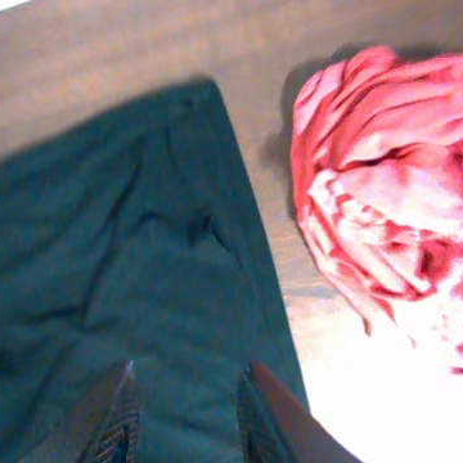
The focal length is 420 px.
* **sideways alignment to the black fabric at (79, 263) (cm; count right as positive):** -12.1
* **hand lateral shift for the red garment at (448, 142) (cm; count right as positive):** 23.1
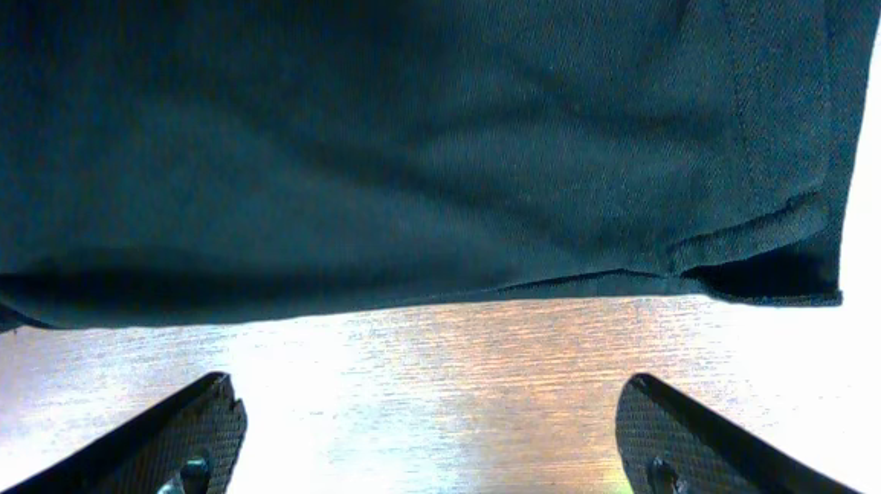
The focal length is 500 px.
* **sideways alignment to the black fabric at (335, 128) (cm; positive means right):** -3.2
